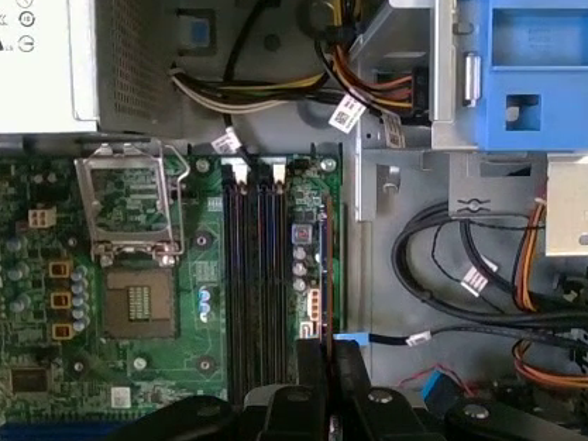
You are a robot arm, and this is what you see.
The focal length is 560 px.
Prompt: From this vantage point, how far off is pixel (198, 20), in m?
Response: 0.315 meters.

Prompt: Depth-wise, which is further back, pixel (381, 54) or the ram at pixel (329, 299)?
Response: The ram at pixel (329, 299).

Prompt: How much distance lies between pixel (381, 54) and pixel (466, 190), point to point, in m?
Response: 0.081 meters.

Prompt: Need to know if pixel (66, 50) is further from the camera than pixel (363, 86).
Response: No.

